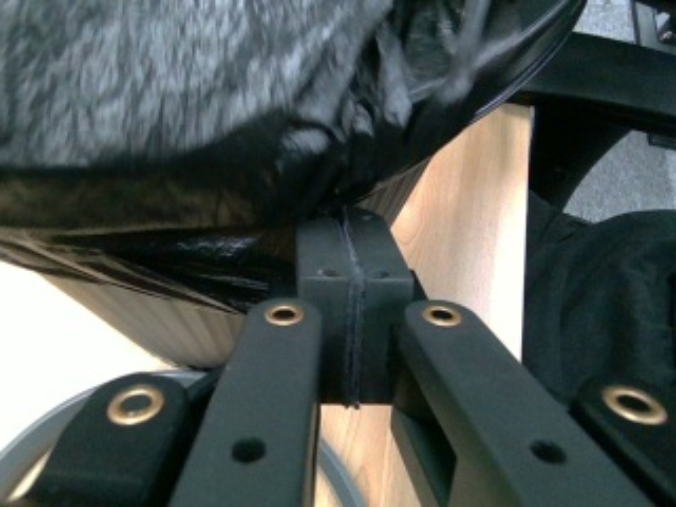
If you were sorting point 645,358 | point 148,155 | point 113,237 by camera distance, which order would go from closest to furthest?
point 148,155 < point 113,237 < point 645,358

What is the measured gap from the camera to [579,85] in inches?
17.26

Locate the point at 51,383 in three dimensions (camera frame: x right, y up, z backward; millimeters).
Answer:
(-194, -88, -296)

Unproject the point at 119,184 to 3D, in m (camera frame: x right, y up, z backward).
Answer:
(-0.046, 0.014, -0.093)

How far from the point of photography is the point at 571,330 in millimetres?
367

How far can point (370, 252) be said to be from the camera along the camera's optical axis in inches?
3.90

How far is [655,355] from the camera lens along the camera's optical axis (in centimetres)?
33.0

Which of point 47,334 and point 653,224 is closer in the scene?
point 47,334

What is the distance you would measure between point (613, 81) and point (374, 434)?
39.1cm

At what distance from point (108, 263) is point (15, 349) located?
0.240 metres

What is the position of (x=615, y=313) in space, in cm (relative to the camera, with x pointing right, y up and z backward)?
(20.9, -4.5, -35.9)

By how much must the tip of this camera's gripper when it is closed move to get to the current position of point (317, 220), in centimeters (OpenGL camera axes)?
(-0.7, 1.1, -0.9)

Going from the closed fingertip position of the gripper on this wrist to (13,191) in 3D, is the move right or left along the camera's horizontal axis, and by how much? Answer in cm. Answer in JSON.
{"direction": "left", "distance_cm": 8.4}

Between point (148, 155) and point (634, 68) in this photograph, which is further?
point (634, 68)

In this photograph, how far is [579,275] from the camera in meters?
0.400

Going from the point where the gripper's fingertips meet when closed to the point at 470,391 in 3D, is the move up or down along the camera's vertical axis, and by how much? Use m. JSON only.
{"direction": "down", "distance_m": 0.016}

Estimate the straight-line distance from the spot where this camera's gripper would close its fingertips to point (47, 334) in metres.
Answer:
0.293

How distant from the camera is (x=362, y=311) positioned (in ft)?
0.293

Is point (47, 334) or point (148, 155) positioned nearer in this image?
point (148, 155)

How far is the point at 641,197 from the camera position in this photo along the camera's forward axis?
1.265 meters

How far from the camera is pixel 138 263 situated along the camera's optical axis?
13.5cm

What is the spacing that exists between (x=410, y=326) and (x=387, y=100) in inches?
2.03

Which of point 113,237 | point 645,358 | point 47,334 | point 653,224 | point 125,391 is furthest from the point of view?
point 653,224

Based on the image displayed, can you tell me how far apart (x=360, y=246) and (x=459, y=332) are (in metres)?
0.034

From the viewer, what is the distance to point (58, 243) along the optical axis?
0.124 metres

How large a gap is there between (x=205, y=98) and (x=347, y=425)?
0.856ft

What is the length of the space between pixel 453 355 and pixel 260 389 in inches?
1.14
